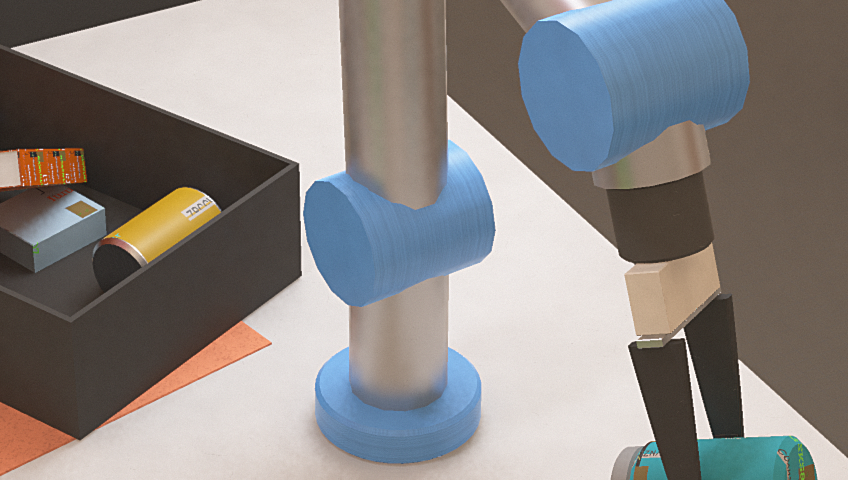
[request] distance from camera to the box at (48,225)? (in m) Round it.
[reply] approximately 2.5 metres
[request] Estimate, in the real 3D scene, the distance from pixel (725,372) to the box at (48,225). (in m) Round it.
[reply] approximately 0.8 metres
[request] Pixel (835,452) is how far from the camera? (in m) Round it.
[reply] approximately 2.2 metres
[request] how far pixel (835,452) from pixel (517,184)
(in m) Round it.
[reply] approximately 0.5 metres
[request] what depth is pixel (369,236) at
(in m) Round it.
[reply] approximately 2.1 metres
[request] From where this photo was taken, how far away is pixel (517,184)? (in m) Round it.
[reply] approximately 2.6 metres
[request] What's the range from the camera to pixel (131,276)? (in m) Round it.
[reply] approximately 2.2 metres
